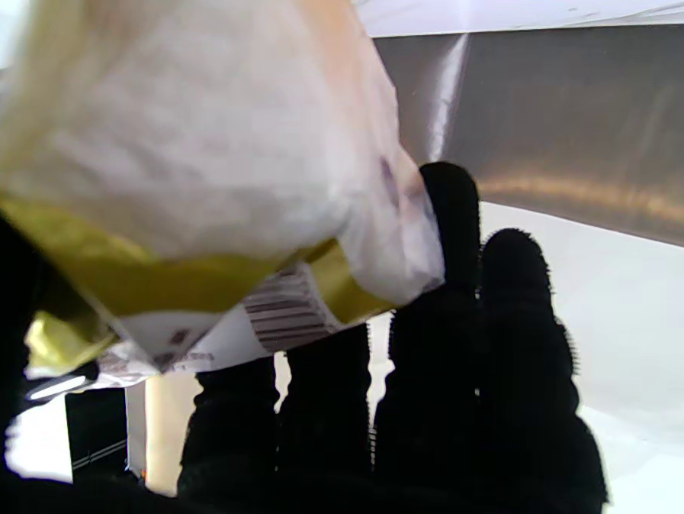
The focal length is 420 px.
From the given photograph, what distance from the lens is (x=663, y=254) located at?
404 mm

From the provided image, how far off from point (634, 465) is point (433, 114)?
0.441 meters

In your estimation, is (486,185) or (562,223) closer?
(562,223)

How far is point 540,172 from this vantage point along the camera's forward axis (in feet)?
1.501

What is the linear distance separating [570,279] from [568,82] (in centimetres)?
20.0

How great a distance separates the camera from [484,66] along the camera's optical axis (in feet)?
1.588

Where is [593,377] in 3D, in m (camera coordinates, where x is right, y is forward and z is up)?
(0.263, 0.446, -0.127)

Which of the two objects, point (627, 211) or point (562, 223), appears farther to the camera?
point (562, 223)

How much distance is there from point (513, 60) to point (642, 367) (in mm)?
343

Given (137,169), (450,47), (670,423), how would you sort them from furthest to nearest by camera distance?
(450,47) → (670,423) → (137,169)

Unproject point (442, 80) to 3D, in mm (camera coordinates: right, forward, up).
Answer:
(120, 514, 212)

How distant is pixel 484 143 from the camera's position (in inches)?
19.35

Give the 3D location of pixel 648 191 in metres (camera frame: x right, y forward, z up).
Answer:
(0.285, 0.403, 0.061)

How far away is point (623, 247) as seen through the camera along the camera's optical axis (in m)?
0.422

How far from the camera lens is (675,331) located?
404 mm

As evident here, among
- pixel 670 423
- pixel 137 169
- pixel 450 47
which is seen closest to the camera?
pixel 137 169

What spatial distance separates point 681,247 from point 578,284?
0.297 feet

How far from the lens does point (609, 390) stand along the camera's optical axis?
43.9cm

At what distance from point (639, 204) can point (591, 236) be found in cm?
4.9

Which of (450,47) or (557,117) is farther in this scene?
(450,47)

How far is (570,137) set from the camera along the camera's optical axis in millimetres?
436

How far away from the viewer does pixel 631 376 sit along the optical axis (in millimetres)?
428
